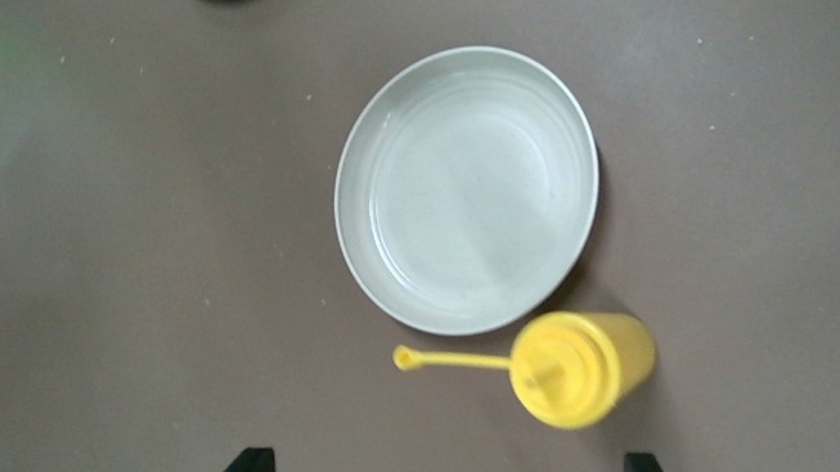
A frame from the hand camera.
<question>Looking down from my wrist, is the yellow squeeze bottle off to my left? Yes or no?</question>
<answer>no</answer>
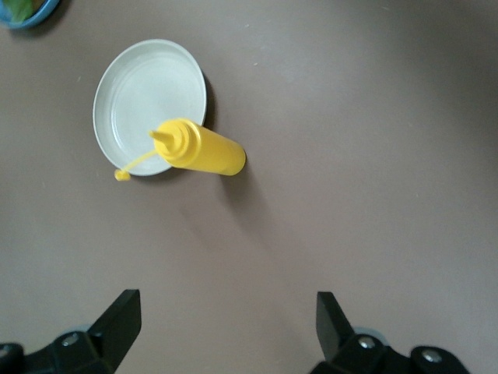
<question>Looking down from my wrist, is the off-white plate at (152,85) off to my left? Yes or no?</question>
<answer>yes</answer>
